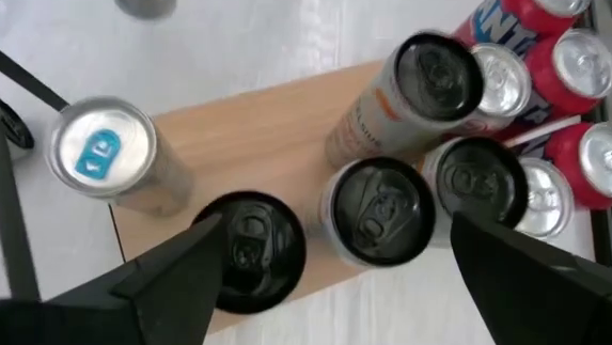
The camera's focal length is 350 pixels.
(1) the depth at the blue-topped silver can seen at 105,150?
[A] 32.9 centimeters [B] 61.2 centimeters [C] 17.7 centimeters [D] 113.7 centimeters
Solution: C
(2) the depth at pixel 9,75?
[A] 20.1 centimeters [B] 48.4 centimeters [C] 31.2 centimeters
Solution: A
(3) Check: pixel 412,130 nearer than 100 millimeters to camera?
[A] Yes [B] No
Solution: B
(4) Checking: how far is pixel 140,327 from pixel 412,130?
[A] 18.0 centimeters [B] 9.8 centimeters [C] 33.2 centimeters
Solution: A
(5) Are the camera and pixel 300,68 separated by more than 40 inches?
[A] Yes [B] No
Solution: B
